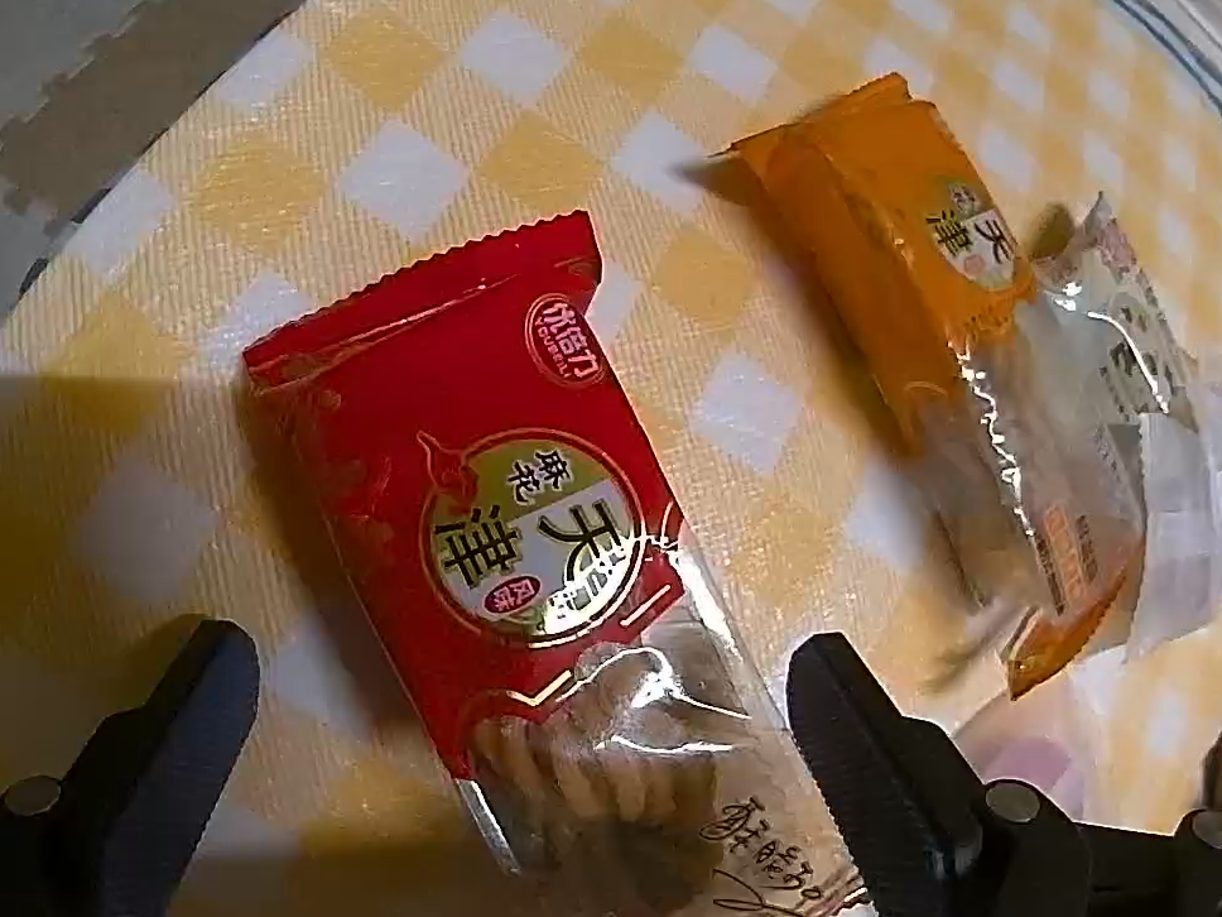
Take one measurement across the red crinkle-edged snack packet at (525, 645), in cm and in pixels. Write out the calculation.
Real span ≈ 4.4 cm
Endpoints: (410, 696), (704, 569)
Span in pixels = √((704 - 410)² + (696 - 569)²) = 320 px
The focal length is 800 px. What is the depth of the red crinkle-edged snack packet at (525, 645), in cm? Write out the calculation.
Depth = focal length · real span / span in pixels = 800 · 4.4 / 320 = 11.0 cm
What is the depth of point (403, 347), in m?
0.113
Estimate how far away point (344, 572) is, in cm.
12.5
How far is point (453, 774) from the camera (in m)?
0.100
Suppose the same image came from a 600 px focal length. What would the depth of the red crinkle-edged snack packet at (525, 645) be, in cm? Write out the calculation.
Depth = focal length · real span / span in pixels = 600 · 4.4 / 320 = 8.2 cm
